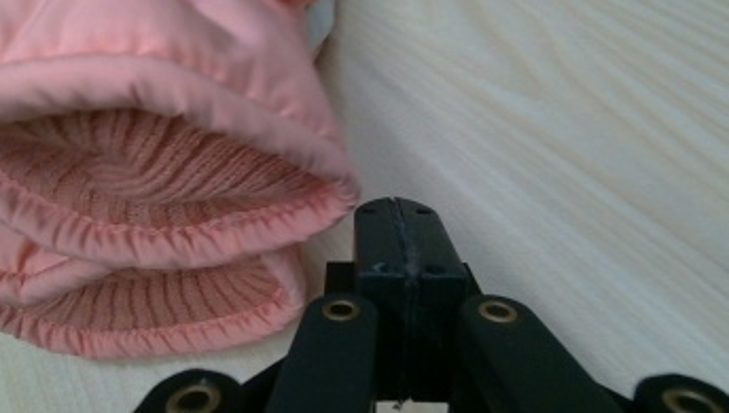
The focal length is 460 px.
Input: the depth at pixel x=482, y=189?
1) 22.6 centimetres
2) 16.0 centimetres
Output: 2
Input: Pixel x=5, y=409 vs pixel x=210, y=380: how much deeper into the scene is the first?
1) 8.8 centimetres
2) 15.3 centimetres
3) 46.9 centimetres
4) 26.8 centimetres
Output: 1
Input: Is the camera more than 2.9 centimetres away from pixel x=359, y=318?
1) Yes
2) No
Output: 1
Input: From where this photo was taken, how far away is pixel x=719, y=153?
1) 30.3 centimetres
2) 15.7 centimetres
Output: 2
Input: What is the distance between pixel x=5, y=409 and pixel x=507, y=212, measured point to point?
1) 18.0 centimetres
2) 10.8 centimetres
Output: 1
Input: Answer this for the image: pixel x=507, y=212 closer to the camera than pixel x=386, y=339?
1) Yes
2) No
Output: 2
